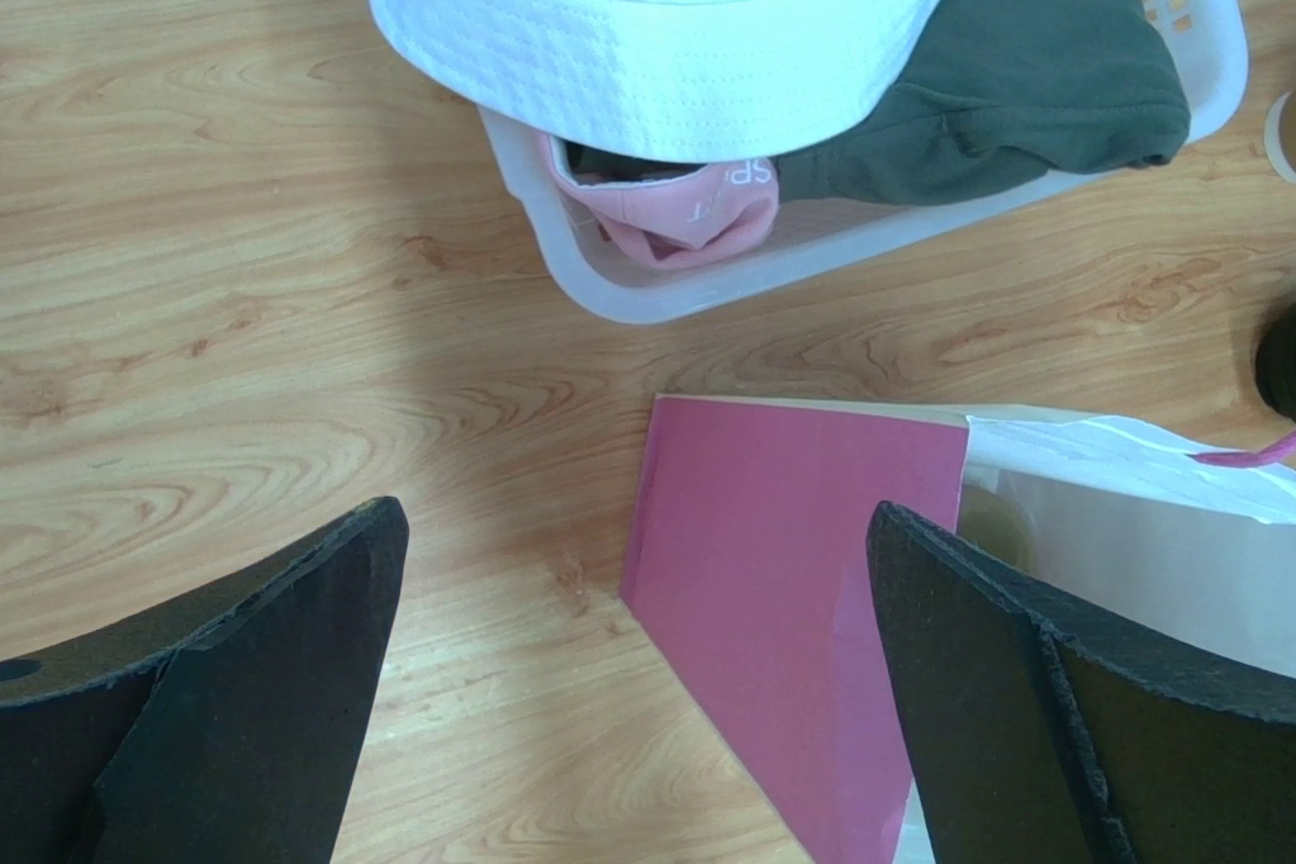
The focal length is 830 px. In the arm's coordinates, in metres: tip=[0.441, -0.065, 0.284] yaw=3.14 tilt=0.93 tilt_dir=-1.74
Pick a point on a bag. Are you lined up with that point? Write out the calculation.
Bag: at (1283, 577)
Where the gripper would land, going straight down: (522, 471)
Offset right in the image ~ 0.264 m
Offset up in the image ~ -0.033 m
Image right, in the arm's axes = (cos(yaw), sin(yaw)) = (cos(3.14), sin(3.14)) = (-1.000, 0.002)
Image up, in the arm's axes = (-sin(yaw), cos(yaw)) = (-0.002, -1.000)
Move = offset right * image right + offset up * image up = 0.264 * (-1.000, 0.002) + (-0.033) * (-0.002, -1.000) = (-0.264, 0.034) m
Target = tip + move = (0.441, -0.065) + (-0.264, 0.034) = (0.177, -0.031) m
Length of the move = sqrt((-0.264)**2 + 0.034**2) = 0.266 m
Lined up (within 0.02 m)? 0.266 >= 0.02, so no
